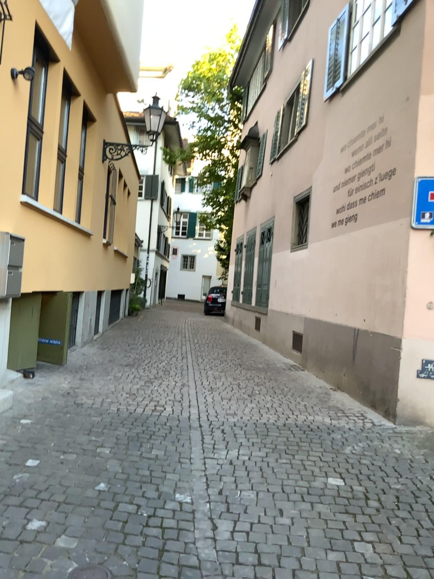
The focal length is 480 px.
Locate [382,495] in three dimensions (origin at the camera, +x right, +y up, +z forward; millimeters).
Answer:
(1135, -1451, 3287)

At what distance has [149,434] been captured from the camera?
416 centimetres

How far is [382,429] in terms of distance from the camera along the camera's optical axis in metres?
4.79

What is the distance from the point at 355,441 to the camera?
4418 millimetres

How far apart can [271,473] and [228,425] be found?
106cm

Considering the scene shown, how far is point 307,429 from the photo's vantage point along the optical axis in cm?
462

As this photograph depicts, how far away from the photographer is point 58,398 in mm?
4969

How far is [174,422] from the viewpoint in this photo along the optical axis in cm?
452

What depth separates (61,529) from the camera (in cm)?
249

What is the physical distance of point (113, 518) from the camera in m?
2.70

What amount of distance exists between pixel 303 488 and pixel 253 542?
80 centimetres

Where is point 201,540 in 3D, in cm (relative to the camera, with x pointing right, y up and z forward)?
(-8, -139, 259)

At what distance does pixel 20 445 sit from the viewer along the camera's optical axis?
3.58 metres

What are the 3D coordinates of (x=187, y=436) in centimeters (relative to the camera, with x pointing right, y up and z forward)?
(-25, -134, 420)
